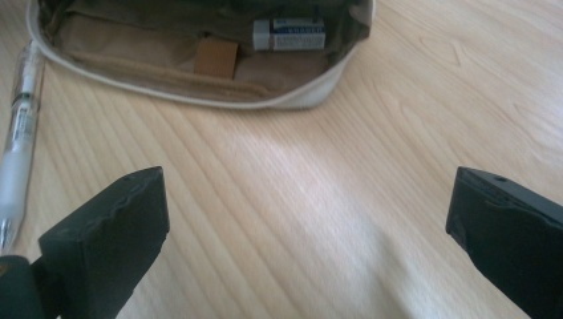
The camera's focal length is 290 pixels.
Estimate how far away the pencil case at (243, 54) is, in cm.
18.1
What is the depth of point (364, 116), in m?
0.162
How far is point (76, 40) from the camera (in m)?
0.196
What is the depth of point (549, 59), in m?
0.174
